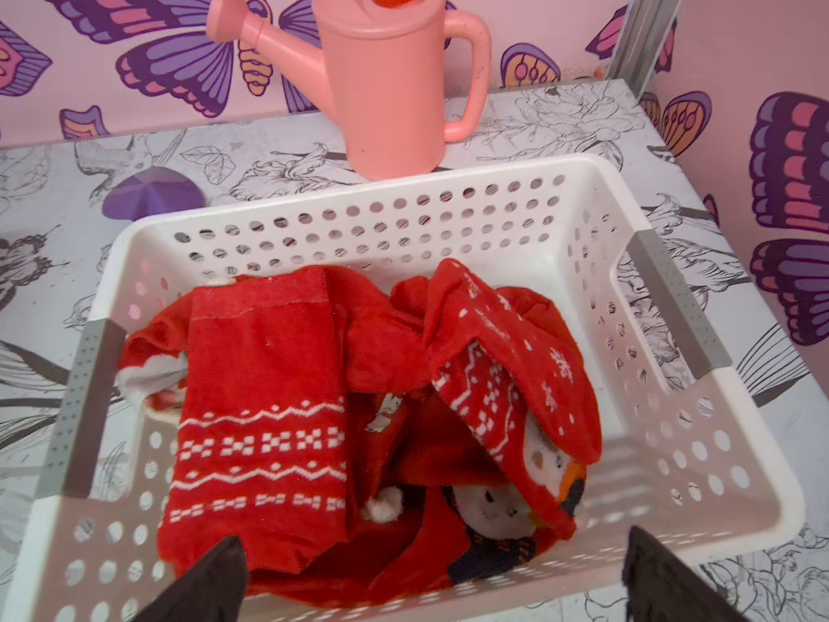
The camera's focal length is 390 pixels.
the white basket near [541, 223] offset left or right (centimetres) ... 8 right
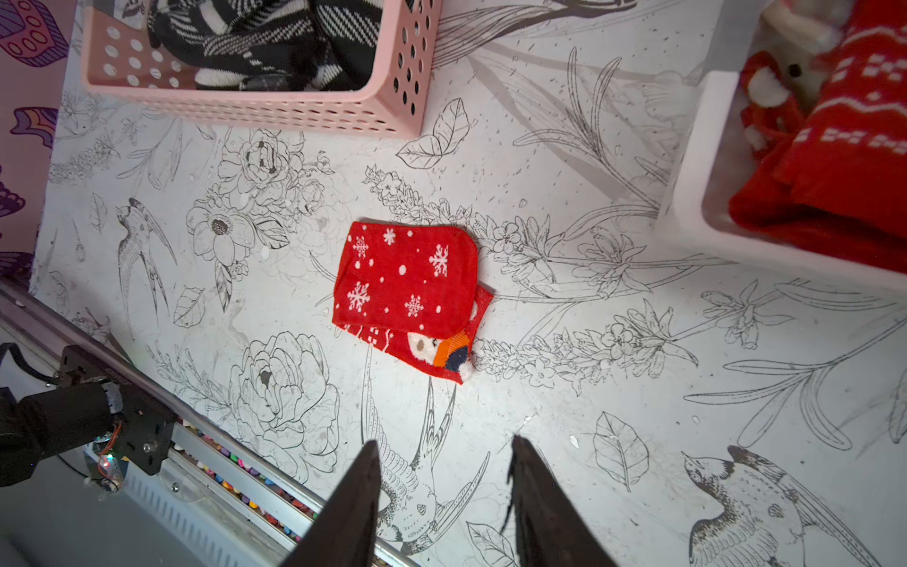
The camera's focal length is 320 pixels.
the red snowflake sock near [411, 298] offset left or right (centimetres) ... 3 left
